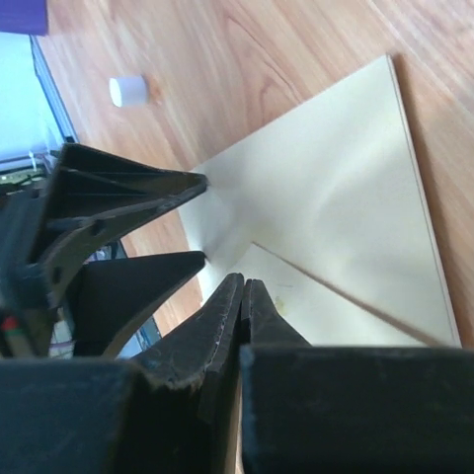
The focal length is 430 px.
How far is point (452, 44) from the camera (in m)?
0.109
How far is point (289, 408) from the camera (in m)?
0.031
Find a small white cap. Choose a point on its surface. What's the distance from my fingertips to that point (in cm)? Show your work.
Where the fingertips would meet: at (244, 286), depth ~ 14.9 cm
Small white cap: at (127, 88), depth ~ 29.8 cm
Forward = object depth - fingertip depth = 29.8 - 14.9 = 14.9 cm
Right of the fingertips ~ -8.8 cm
Down from the fingertips ~ -12.1 cm
Total distance = sqrt(forward**2 + right**2 + down**2) = sqrt(14.9**2 + (-8.8)**2 + (-12.1)**2) = 21.1 cm
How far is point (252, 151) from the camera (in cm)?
20.4
